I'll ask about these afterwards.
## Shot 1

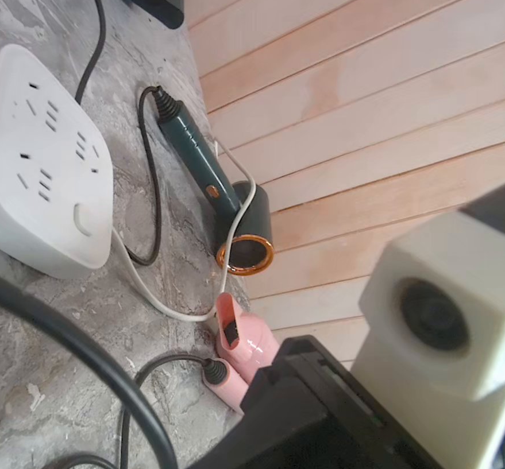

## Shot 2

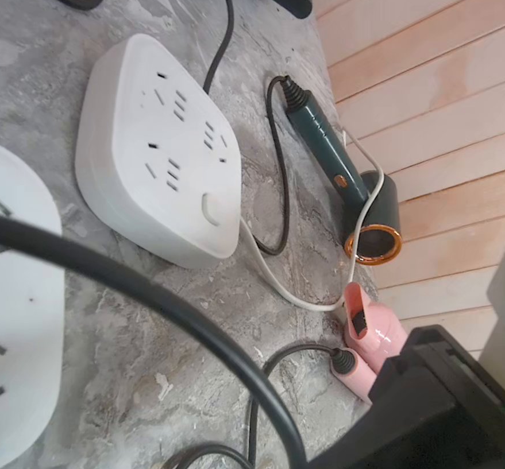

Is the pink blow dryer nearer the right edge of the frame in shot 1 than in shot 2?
No.
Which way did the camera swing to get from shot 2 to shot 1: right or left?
Right.
